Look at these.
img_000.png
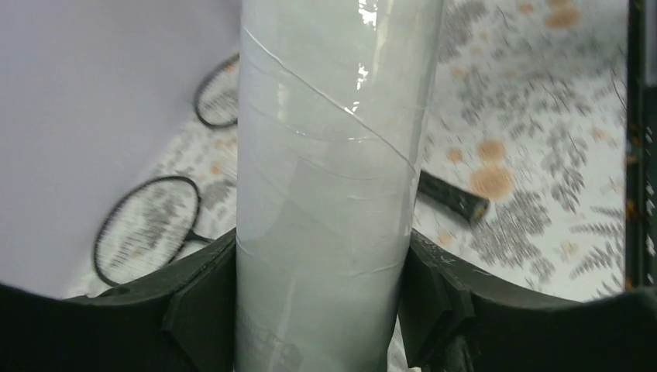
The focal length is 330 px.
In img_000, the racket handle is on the right.
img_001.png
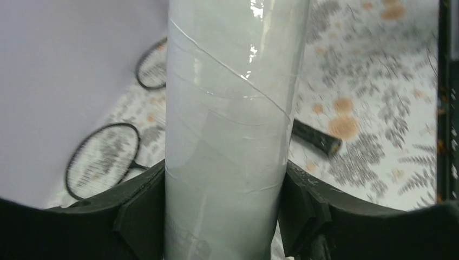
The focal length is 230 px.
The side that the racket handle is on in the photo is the right.
